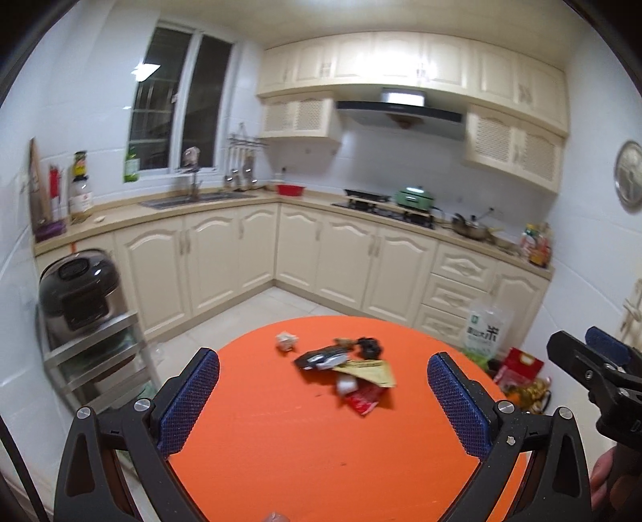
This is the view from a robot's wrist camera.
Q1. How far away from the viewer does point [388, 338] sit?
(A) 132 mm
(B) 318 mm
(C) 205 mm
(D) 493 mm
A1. (D) 493 mm

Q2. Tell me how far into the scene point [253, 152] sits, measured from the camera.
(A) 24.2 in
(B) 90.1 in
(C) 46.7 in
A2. (B) 90.1 in

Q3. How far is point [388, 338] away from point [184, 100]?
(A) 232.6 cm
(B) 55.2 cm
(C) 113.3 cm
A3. (A) 232.6 cm

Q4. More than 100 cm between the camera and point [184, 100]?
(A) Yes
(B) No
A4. (A) Yes

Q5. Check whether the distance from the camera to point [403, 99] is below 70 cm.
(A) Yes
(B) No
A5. (B) No

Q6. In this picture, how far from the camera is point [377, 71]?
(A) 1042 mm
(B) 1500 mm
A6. (B) 1500 mm

